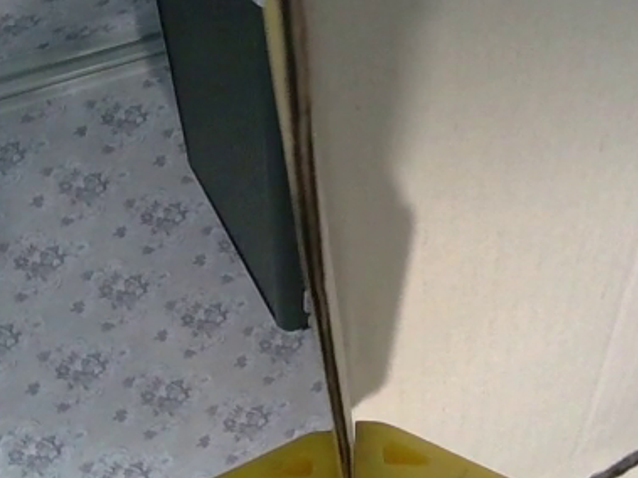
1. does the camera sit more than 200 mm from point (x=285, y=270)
yes
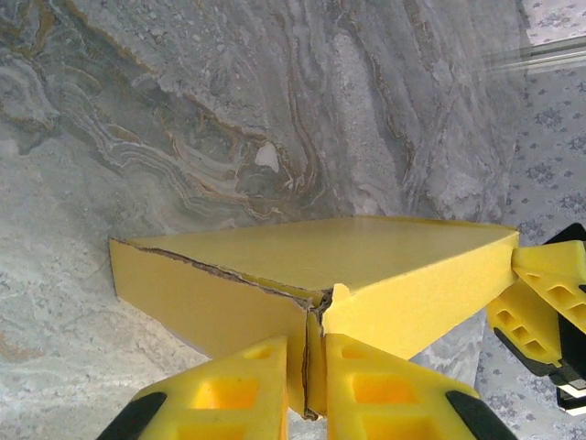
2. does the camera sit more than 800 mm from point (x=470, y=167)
no
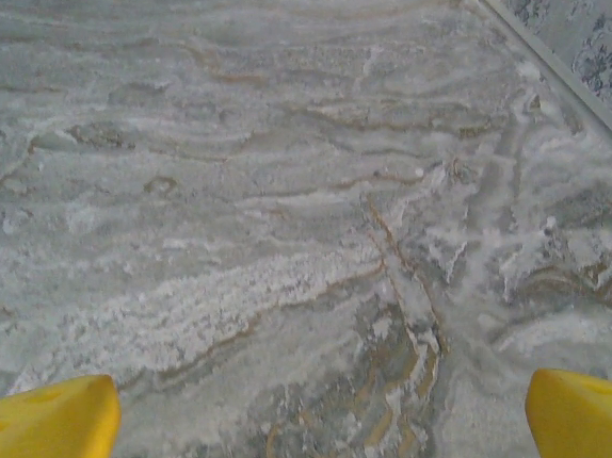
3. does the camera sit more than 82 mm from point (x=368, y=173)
yes
